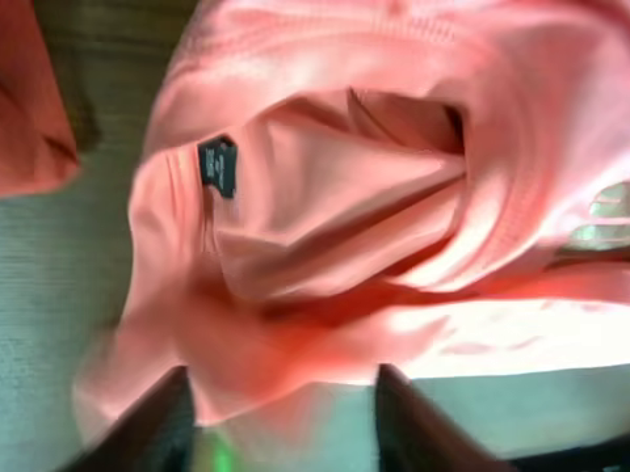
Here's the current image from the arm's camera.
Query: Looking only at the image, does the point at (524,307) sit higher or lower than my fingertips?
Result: higher
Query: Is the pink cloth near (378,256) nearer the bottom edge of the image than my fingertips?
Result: no
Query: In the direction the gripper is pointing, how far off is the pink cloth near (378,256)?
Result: 5.0 centimetres
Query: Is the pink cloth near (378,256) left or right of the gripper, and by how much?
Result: 3.0 centimetres right
